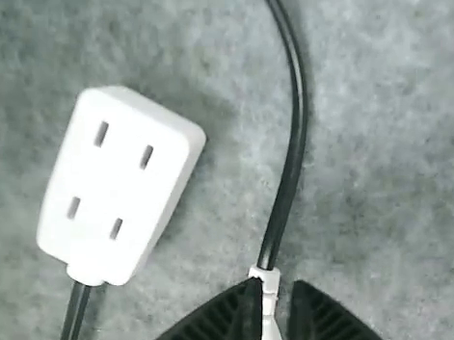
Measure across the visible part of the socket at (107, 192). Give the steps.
True span ~ 6.0 cm
Endpoints: (69, 275), (151, 100)
Apparent span = sqrt((151 - 69)**2 + (275 - 100)**2) = 193 px
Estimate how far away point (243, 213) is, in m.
0.14
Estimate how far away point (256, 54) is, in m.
0.13
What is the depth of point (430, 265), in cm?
14.7
